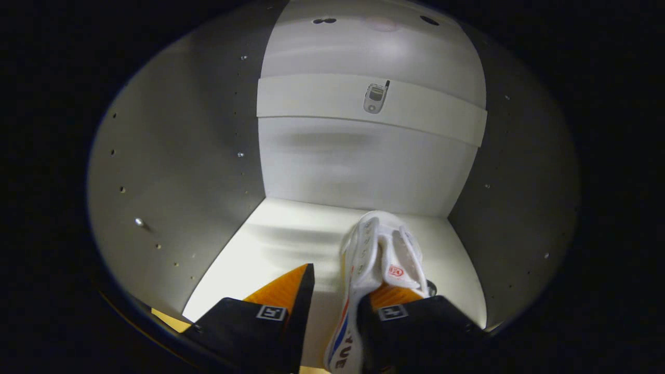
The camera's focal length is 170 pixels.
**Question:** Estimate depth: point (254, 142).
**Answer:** around 8.9 in

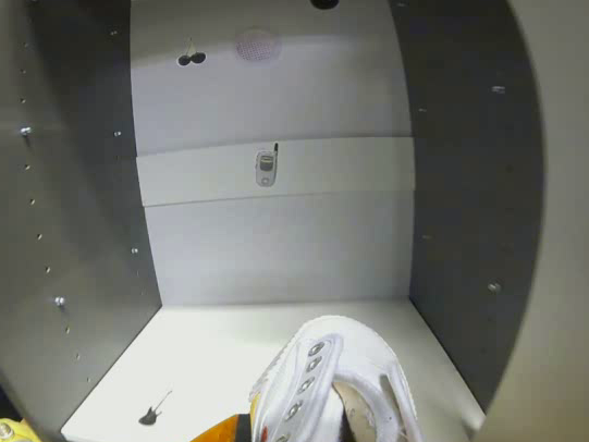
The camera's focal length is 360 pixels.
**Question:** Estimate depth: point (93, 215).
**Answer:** around 12.6 in

